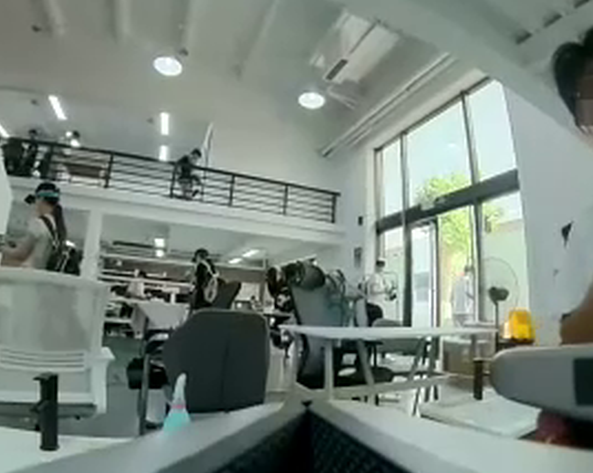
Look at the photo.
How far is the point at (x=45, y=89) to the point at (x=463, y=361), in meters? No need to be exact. About 7.76 m.
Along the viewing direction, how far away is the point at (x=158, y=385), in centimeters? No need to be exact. About 147 cm.
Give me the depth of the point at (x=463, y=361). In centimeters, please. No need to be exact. About 343 cm.
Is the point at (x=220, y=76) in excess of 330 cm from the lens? Yes.
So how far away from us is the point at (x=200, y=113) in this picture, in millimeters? About 6002 mm.
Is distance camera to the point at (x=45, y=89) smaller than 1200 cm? Yes.
